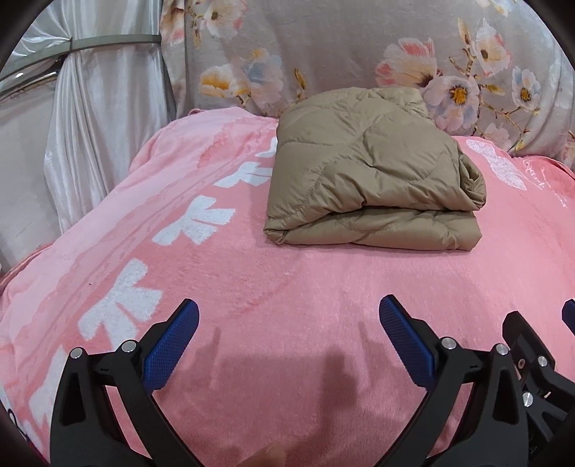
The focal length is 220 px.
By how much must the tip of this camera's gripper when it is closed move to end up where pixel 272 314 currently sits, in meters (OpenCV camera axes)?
(-0.011, 0.028, 0.031)

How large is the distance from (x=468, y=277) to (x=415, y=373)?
153mm

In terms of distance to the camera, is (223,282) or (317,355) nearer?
(317,355)

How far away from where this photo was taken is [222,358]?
0.132 metres

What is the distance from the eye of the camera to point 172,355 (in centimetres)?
7.4

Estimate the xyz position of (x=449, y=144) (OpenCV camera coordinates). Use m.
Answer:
(0.186, -0.102, 0.189)

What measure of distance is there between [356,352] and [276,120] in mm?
673

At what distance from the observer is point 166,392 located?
0.353 ft

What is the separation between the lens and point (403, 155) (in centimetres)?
17.9

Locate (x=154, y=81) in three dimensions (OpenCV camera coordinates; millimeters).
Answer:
(-417, -473, 475)

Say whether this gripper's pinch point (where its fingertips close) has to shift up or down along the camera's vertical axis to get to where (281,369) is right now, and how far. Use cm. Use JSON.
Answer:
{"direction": "down", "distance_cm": 5.5}

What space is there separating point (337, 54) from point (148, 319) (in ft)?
2.175

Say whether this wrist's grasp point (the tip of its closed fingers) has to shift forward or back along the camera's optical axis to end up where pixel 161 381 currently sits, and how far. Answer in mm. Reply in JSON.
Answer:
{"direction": "back", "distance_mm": 70}

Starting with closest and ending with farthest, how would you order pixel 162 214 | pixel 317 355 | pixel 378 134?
pixel 317 355 → pixel 378 134 → pixel 162 214

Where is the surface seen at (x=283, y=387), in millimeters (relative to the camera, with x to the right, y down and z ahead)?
(-3, 98, 115)

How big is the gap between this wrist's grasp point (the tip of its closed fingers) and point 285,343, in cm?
4.4

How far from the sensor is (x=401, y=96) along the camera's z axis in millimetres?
271

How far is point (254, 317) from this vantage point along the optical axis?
6.32 inches

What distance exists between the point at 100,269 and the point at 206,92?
0.650 metres

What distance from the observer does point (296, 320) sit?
155 millimetres

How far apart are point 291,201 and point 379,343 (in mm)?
141

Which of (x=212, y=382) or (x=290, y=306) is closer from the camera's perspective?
(x=212, y=382)

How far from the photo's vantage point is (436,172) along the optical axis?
0.168 m

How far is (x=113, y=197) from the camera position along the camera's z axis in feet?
1.300

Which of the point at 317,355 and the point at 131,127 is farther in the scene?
the point at 131,127

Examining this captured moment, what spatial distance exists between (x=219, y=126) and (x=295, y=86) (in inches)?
10.14

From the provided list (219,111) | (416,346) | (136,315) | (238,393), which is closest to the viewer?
(416,346)
